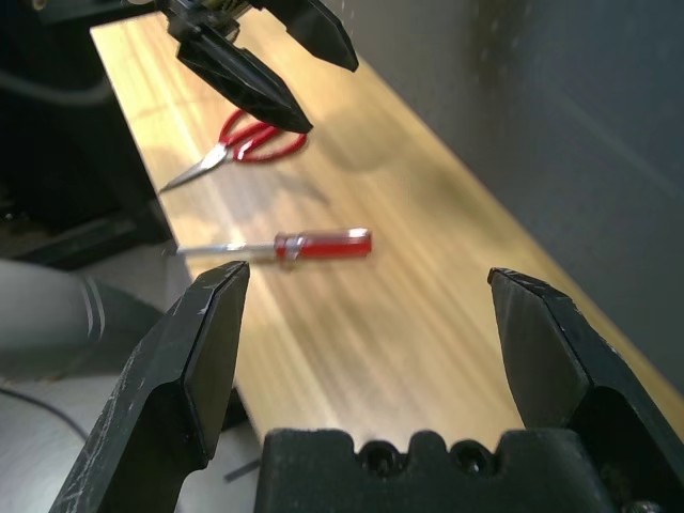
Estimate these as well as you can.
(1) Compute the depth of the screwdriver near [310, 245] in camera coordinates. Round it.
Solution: 0.38 m
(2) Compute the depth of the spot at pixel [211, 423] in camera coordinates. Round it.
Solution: 0.09 m
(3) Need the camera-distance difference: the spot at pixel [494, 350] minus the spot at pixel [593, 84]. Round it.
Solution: 0.06 m
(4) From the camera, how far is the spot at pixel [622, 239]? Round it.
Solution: 0.31 m
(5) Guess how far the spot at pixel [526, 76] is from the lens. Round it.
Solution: 0.33 m
